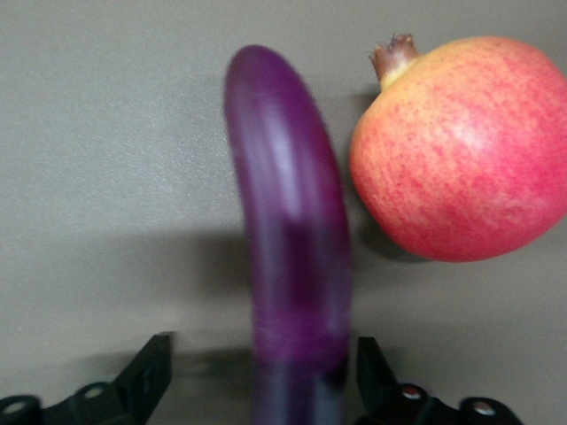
1. If you spun the picture half a turn, which of the eggplant or the pomegranate would sit lower in the frame?
A: the eggplant B: the pomegranate
B
2. If the image were cropped to keep only x < width / 2, would the pomegranate be cut out?
A: no B: yes
B
3. If a laser pointer's dot moved from the pomegranate to the eggplant on a screen displaying this picture, would it travel right or left?
A: left B: right
A
